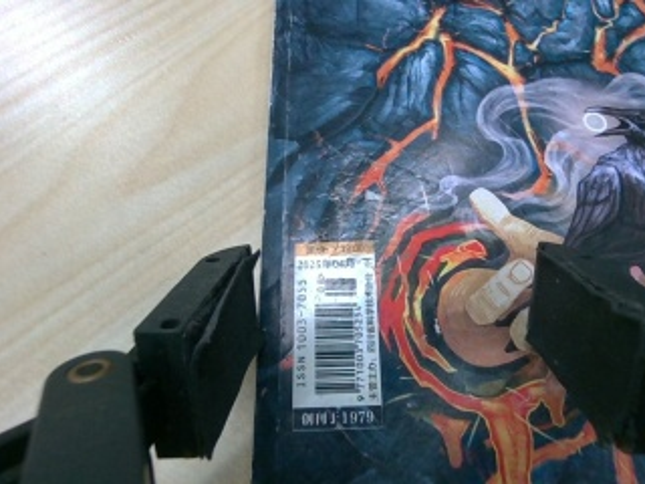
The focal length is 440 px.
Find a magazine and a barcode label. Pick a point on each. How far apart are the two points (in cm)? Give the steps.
Magazine: pixel (498, 152), depth ≈ 11.4 cm
Barcode label: pixel (335, 337), depth ≈ 9.4 cm
Difference across the image ≈ 6.0 cm
Depth difference = 11.4 - 9.4 = 2.0 cm
Distance = √(difference across the image² + depth difference²) = √(6.0² + 2.0²) = 6.3 cm
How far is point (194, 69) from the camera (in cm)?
14.4
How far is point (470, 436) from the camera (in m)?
0.086
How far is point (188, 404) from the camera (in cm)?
6.4
